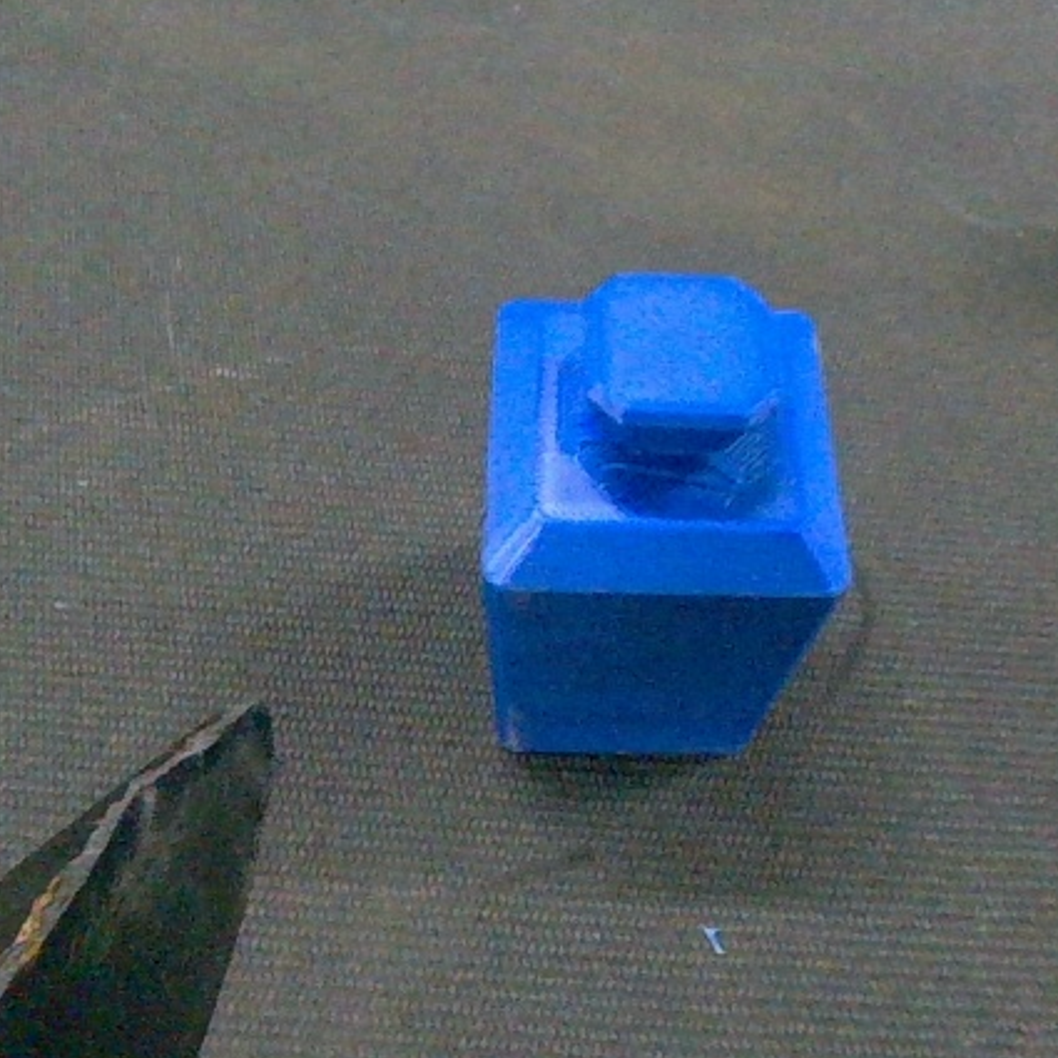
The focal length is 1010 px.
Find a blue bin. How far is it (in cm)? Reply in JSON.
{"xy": [663, 519], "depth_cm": 12.1}
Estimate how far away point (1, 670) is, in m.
0.185
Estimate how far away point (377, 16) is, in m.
0.298
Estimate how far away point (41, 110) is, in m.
0.265
